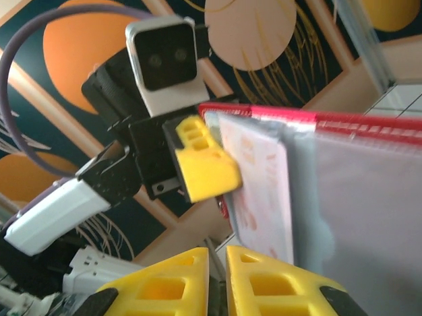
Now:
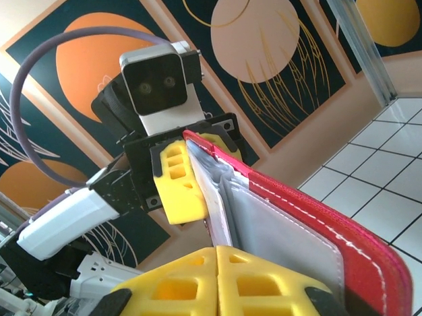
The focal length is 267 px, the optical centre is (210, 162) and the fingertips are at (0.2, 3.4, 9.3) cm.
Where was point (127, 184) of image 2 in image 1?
[118, 174]
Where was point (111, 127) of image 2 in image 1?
[103, 112]
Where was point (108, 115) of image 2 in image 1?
[100, 100]
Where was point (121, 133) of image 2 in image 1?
[113, 119]
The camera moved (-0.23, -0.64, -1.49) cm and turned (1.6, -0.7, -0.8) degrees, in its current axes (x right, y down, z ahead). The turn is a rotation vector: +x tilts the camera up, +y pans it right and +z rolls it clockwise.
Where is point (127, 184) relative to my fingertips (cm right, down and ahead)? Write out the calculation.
In image 1: (118, 174)
Lens distortion: small
With the camera's turn undone = (118, 174) rotated by (-1.6, 0.7, 0.8) degrees = (121, 180)
Disparity in x = 121 − 127 = -6 px, too small to triangulate
Estimated depth ≈ 30.9 cm
Right of the camera = (x − centre x) × depth ÷ focal length = (127 − 210) × 30.9 ÷ 267 = -9.6 cm
Down from the camera = (y − centre y) × depth ÷ focal length = (184 − 162) × 30.9 ÷ 267 = 2.5 cm
From the fingertips = (right, down, depth) − fingertips = (-9.6, 2.5, 30.9) − (0.2, 3.4, 9.3) = (-9.8, -0.9, 21.6) cm
Between the fingers? no
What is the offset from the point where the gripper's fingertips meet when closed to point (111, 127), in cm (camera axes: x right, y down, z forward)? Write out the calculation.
In image 1: (103, 112)
Lens distortion: small
With the camera's turn undone = (103, 112) rotated by (-1.6, 0.7, 0.8) degrees = (108, 118)
Disparity in y = 118 − 127 = -9 px, too small to triangulate
Estimated depth ≈ 29.6 cm
Right of the camera ≈ -11.1 cm
Down from the camera ≈ -4.0 cm
From the fingertips = (right, down, depth) − fingertips = (-11.1, -4.0, 29.6) − (0.2, 3.4, 9.3) = (-11.3, -7.4, 20.3) cm
Between the fingers? no
